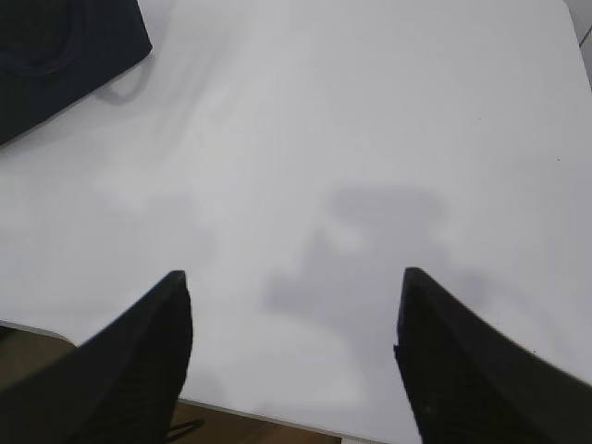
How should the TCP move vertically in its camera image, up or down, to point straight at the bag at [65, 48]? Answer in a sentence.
I'd say up.
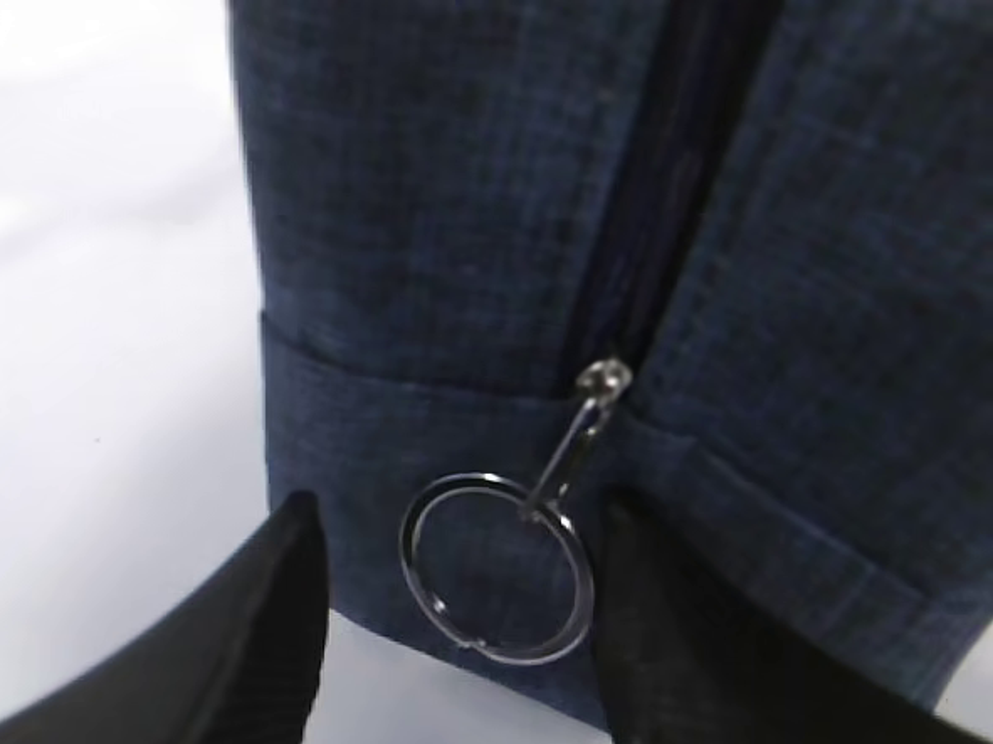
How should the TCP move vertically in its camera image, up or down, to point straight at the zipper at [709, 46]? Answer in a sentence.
I'd say up.
